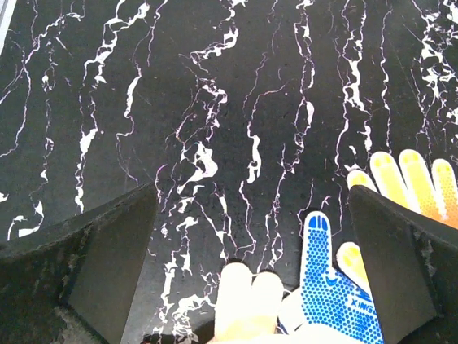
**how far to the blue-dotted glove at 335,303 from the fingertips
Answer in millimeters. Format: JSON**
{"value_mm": 218}

